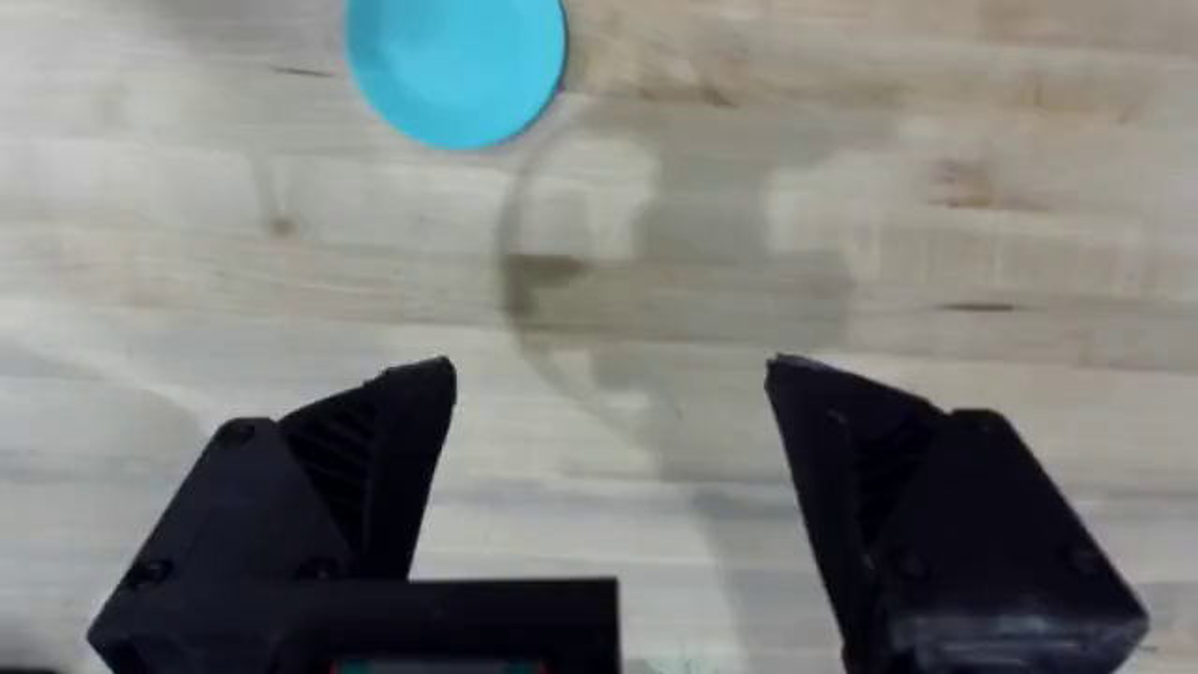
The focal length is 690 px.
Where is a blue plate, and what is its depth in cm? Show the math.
Pixel: (455, 58)
Edges: (352, 73), (560, 73)
Apparent span = 560 - 352 = 208 px
Real span ≈ 10.9 cm
Depth = focal length * real span / apparent span = 690 * 10.9 / 208 = 36.2 cm
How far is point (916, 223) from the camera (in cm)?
39.4
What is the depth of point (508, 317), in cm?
39.7
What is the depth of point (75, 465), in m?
0.407
